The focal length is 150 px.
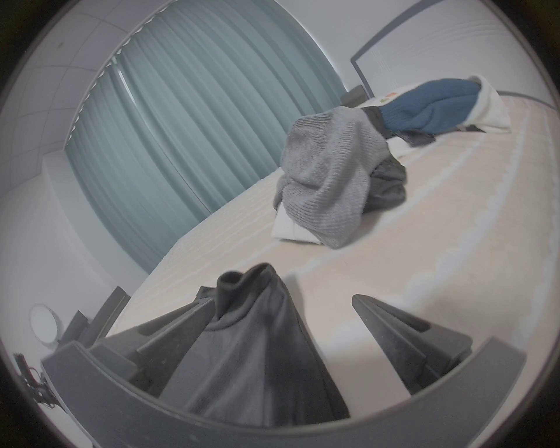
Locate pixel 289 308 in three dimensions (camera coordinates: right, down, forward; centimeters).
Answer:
(0.8, 6.4, 10.7)

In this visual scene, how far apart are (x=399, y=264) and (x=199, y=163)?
4.961 feet

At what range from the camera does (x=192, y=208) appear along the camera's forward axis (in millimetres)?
1399

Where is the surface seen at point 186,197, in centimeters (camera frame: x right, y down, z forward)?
(-92.4, -26.9, 134.5)

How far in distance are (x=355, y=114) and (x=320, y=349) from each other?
243 mm

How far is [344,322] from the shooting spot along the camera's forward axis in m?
0.088

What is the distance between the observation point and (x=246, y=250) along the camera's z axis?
0.264 meters

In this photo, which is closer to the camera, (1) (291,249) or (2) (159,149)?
(1) (291,249)

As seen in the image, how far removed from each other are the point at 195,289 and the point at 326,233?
0.862 ft

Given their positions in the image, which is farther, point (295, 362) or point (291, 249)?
point (291, 249)

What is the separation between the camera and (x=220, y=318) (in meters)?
0.131

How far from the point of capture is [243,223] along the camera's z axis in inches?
15.69

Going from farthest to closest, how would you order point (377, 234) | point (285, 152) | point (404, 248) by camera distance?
point (285, 152)
point (377, 234)
point (404, 248)

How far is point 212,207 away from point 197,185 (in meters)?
0.258

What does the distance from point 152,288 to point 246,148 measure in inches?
46.77

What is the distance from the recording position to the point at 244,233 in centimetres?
33.4

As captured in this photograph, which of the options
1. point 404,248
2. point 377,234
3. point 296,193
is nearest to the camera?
point 404,248

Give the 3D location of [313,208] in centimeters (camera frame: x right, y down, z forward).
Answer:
(3.0, -1.4, 13.1)

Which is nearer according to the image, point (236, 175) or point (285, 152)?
point (285, 152)

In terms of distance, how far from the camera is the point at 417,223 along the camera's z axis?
107mm

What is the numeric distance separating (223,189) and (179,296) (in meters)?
1.214

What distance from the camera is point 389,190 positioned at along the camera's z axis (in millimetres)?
140

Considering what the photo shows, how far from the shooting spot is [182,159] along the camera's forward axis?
1.189 metres
